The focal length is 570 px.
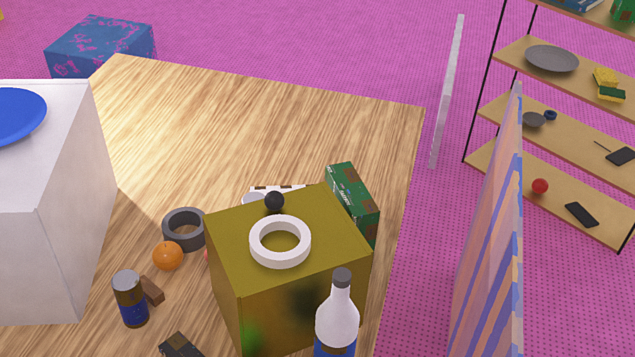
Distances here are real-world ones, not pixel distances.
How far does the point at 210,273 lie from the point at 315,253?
11.06 inches

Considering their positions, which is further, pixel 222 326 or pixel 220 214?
pixel 222 326

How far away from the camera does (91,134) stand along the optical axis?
1268mm

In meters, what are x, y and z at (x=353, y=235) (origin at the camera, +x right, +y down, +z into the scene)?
(0.067, 0.106, 1.068)

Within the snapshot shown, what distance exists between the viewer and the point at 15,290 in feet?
3.576

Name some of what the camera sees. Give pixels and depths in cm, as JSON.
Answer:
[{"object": "bottle", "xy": [336, 320], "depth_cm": 94.9}, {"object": "can", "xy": [130, 298], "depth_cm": 109.9}, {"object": "ball", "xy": [274, 200], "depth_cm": 108.2}]

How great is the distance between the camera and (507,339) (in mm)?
1050

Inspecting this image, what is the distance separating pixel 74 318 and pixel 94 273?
0.130m

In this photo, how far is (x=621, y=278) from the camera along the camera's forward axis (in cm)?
226.7

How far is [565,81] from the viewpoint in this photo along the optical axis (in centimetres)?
224.8

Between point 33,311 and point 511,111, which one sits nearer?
point 33,311

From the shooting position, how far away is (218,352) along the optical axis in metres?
1.134

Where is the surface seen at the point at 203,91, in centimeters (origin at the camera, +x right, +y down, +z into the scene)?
(-36.2, -27.6, 182.1)

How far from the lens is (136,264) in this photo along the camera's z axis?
1.291 metres

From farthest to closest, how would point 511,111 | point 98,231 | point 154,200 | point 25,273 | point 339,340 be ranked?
point 511,111 → point 154,200 → point 98,231 → point 25,273 → point 339,340

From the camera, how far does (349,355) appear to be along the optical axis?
1015 mm

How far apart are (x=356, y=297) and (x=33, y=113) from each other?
73.9 cm

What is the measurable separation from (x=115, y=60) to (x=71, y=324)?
1.058 metres
